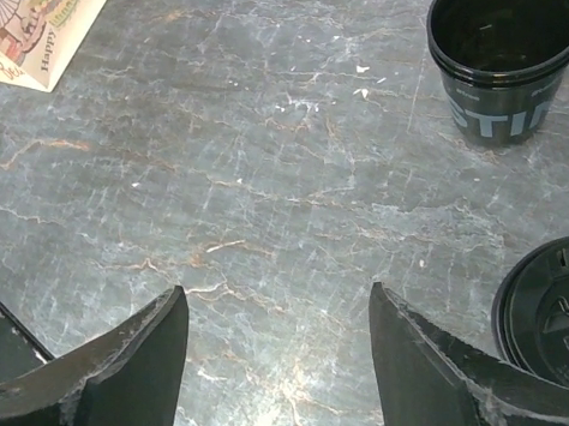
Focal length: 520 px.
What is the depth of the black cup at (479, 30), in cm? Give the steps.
True span ≈ 8.8 cm
Opposite edges: (431, 5), (562, 75)
Span in pixels = √((562 - 431)² + (75 - 5)²) = 149 px
Distance from the camera = focal length · true span / span in pixels = 520 · 8.8 / 149 = 30.7 cm
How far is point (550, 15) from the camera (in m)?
0.316
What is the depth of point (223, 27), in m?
0.519
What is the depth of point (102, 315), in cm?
44.0
